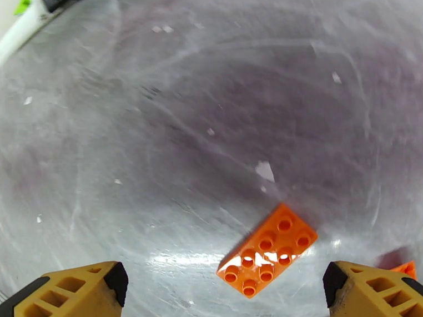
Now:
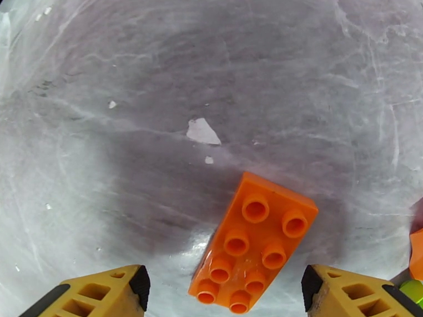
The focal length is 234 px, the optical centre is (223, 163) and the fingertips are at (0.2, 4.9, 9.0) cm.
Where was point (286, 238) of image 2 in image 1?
[296, 248]
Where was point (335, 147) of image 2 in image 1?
[337, 203]
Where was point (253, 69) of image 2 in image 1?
[306, 143]
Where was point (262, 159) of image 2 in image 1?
[294, 197]
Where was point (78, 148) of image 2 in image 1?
[170, 149]
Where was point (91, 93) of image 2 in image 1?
[196, 117]
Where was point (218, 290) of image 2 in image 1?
[239, 274]
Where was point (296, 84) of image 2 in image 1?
[327, 159]
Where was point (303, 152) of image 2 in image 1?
[319, 201]
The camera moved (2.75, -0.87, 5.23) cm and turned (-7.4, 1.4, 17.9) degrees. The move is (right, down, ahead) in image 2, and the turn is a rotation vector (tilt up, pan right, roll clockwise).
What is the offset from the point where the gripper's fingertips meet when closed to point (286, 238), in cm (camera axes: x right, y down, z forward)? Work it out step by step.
In image 1: (296, 248)
Lens distortion: too large to triangulate
Estimated depth ≈ 8.2 cm
Right of the camera ≈ 2.4 cm
Down from the camera ≈ 2.8 cm
From the fingertips = (right, down, depth) - fingertips = (2.4, 2.8, 8.2) - (0.2, 4.9, 9.0) = (2.2, -2.1, -0.8) cm
Would the fingertips close on that exact spot? no
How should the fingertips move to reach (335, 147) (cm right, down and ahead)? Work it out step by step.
In image 1: (337, 203)
Lens distortion: too large to triangulate
Estimated depth ≈ 8.3 cm
Right of the camera ≈ 4.4 cm
Down from the camera ≈ -0.6 cm
From the fingertips = (right, down, depth) - fingertips = (4.4, -0.6, 8.3) - (0.2, 4.9, 9.0) = (4.2, -5.5, -0.7) cm
Would the fingertips close on that exact spot? no
